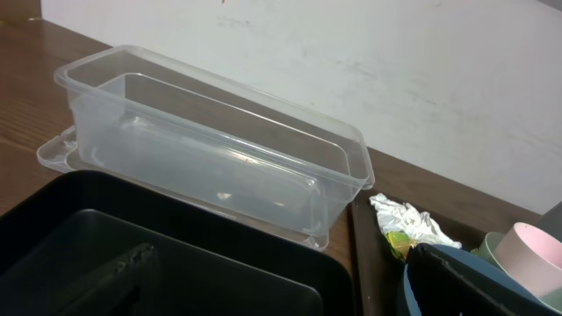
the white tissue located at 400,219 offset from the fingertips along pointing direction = 25 centimeters
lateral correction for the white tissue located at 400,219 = right
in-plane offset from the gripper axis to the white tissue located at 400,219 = 17 centimeters to the right, then 18 centimeters down
